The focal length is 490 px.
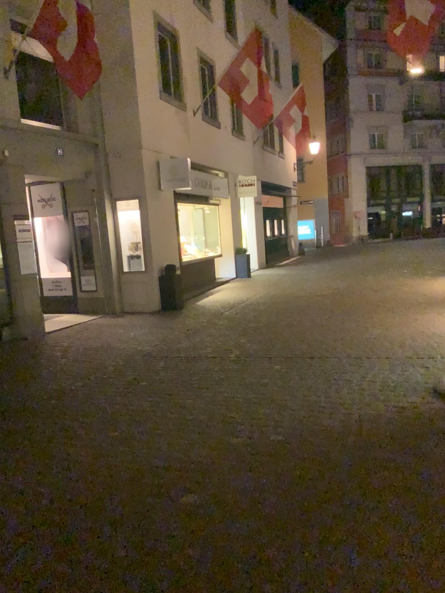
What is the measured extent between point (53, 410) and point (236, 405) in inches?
70.0

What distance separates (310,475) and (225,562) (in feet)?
2.77

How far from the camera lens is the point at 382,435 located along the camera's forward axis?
10.7ft

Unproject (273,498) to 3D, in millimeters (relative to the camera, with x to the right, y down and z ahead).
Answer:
(284, 1136, 2686)

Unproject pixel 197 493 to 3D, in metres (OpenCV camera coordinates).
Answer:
(-0.14, 1.18, 2.84)

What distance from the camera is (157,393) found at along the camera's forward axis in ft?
15.6

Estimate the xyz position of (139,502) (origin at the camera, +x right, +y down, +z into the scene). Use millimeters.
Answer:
(-473, 1221, 2822)

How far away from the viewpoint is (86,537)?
8.40 ft

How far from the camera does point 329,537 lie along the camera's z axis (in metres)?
2.30

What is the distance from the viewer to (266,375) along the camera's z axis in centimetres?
489

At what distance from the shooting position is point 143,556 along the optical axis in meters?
2.35

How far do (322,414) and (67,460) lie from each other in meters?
1.90

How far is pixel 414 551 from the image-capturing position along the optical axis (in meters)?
2.13

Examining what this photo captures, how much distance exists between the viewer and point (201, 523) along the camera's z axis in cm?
255

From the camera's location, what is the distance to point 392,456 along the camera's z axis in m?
2.97
